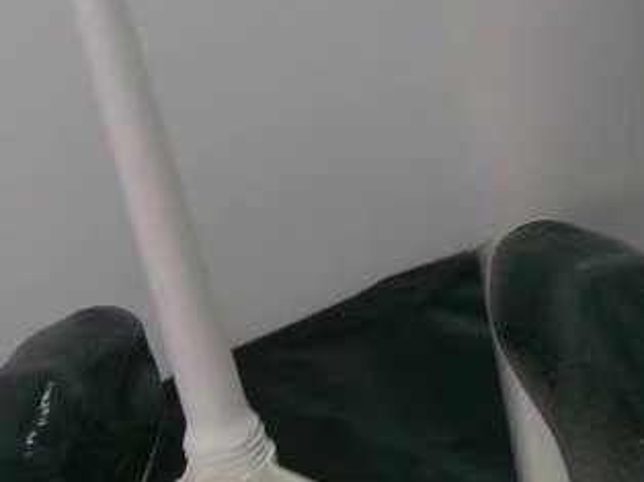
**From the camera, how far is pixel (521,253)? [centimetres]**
9.5 centimetres

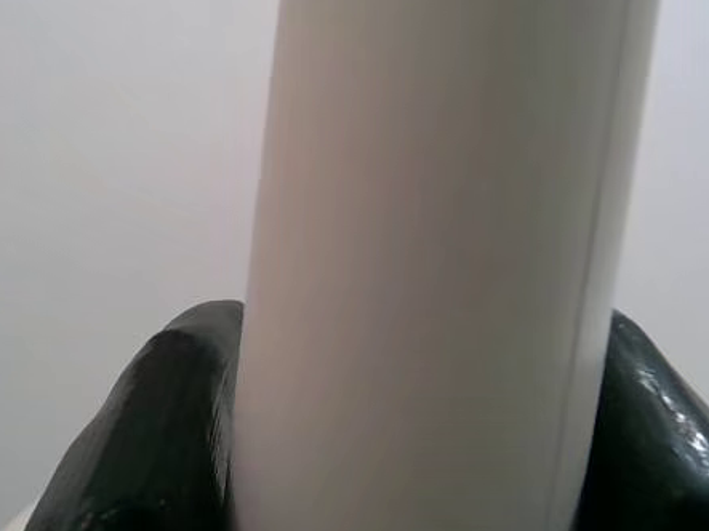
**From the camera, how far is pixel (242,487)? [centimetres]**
6.4 centimetres

